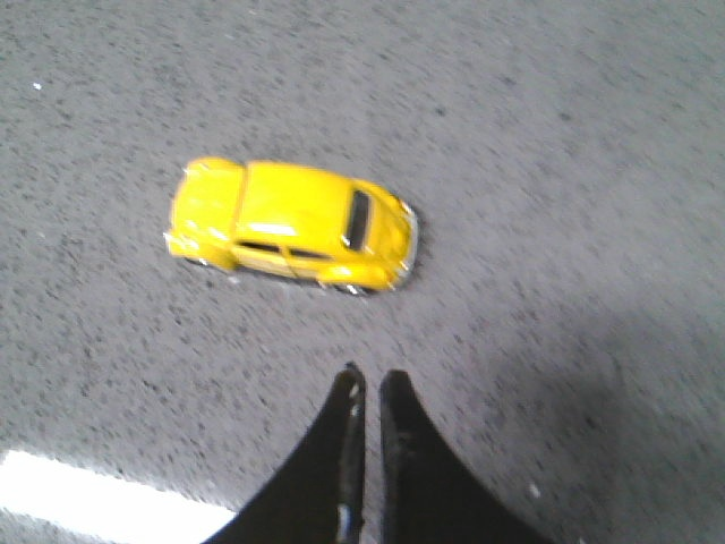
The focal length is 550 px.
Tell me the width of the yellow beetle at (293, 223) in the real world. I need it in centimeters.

4.8 cm

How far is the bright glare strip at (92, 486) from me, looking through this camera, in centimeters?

23.1 cm

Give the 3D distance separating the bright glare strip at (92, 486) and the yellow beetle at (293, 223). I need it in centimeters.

13.7 cm

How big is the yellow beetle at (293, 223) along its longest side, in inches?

4.3 in

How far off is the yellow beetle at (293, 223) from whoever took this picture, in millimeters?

223 mm

